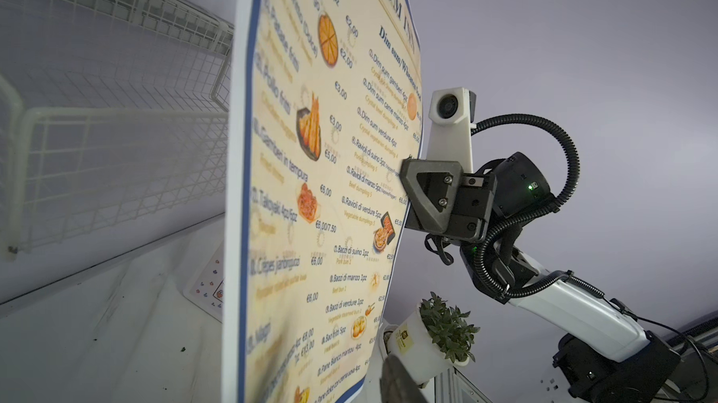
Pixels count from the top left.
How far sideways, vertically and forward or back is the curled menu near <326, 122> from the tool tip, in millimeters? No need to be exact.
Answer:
Left by 3 mm; up by 70 mm; forward by 66 mm
